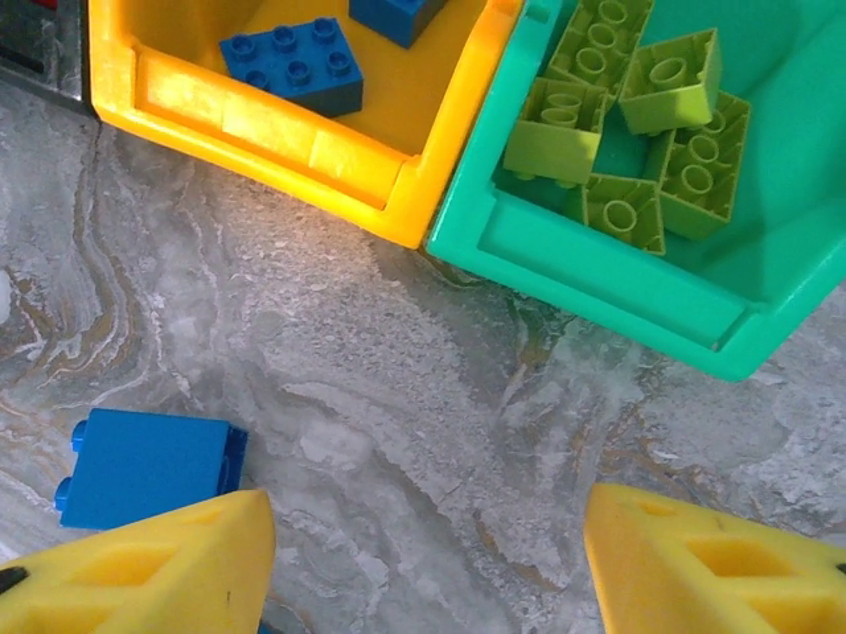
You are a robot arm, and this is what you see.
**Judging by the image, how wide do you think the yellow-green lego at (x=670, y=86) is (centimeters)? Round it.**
4 centimeters

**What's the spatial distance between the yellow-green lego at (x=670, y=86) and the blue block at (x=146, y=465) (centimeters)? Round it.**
23 centimeters

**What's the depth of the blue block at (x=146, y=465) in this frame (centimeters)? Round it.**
14 centimeters

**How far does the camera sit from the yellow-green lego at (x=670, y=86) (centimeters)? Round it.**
20 centimeters

